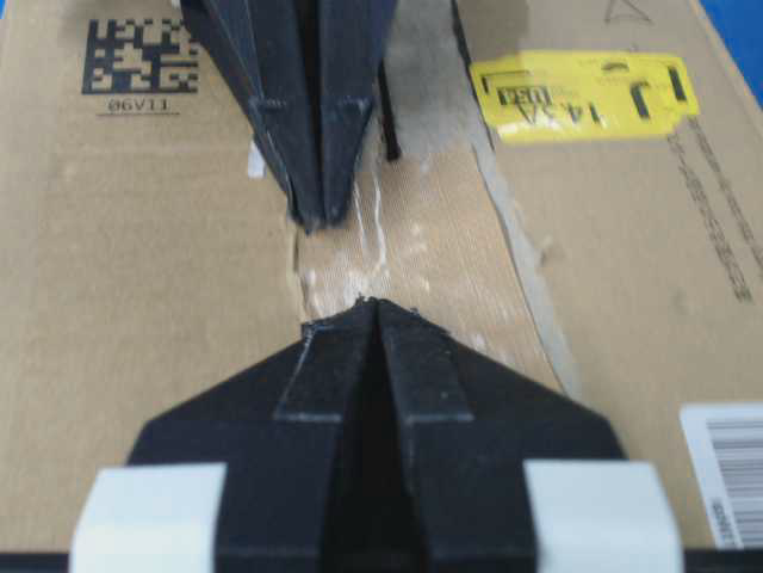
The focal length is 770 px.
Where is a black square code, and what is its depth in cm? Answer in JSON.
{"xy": [132, 57], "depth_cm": 21.2}
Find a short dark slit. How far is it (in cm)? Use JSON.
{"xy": [390, 124], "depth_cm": 19.9}
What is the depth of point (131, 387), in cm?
16.5
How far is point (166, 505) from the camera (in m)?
0.080
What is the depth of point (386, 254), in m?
0.180
